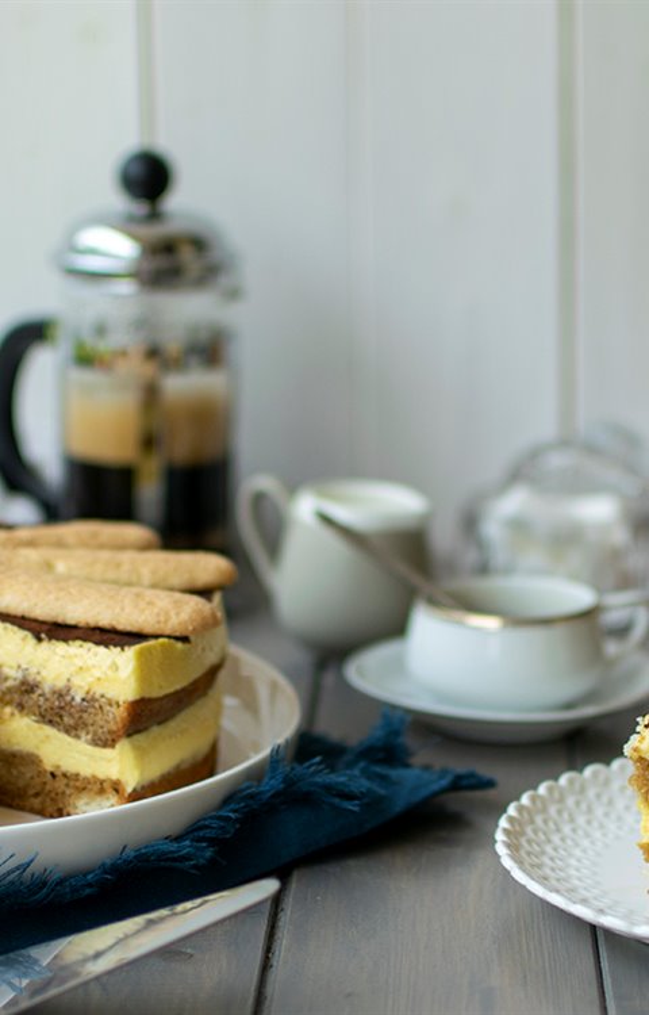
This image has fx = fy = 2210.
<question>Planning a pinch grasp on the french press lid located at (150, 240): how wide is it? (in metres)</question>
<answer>Edge to edge, the french press lid located at (150, 240) spans 0.09 metres.</answer>
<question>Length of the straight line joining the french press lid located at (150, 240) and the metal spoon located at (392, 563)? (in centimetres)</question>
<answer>The Euclidean distance from the french press lid located at (150, 240) to the metal spoon located at (392, 563) measures 23 centimetres.</answer>
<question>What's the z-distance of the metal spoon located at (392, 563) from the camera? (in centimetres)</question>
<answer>The camera is separated from the metal spoon located at (392, 563) by 111 centimetres.</answer>
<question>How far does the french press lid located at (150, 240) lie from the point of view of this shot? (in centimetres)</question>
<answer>From the viewpoint of this photo, the french press lid located at (150, 240) is 118 centimetres away.</answer>
